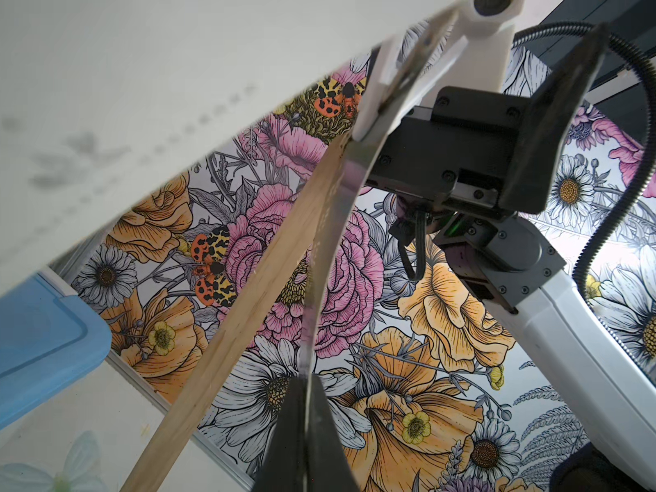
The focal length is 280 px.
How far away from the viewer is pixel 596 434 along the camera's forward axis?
0.25m

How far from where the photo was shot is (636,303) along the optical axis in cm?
59.8

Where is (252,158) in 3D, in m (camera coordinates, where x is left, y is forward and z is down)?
(0.159, 0.559, -0.172)

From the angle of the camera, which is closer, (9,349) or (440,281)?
(9,349)

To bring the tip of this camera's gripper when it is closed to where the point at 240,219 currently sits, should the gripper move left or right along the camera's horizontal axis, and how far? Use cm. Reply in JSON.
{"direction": "left", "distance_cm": 17.7}

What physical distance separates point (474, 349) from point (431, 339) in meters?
0.09

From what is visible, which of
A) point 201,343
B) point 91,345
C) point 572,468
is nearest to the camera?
point 91,345

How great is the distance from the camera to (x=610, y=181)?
0.59 m

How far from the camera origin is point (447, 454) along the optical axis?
0.59 meters

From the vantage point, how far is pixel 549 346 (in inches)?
9.67

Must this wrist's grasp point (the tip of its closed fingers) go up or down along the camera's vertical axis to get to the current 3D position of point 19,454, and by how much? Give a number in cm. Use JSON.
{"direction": "down", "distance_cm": 17.5}

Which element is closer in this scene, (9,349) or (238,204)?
(9,349)

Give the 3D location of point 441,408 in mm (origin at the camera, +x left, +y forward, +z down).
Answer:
(-225, 584, 305)

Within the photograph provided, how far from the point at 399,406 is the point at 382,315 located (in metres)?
0.17

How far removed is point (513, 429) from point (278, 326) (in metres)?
0.51

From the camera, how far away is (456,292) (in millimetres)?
581

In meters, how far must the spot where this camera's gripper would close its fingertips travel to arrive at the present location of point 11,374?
0.24

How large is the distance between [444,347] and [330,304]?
9.58 inches

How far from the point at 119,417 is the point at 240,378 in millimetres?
210

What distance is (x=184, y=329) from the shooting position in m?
0.56

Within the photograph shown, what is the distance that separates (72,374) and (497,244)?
36.8 centimetres

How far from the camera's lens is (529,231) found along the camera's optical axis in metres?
0.24

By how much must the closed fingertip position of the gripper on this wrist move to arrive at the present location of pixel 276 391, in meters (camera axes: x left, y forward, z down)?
(0.101, 0.473, 0.232)

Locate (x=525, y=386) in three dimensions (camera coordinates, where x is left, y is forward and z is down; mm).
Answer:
(-391, 591, 262)

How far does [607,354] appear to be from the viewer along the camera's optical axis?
246 millimetres

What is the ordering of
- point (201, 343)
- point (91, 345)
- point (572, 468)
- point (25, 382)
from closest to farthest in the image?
point (25, 382) < point (91, 345) < point (572, 468) < point (201, 343)

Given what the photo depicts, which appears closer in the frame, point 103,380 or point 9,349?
point 9,349
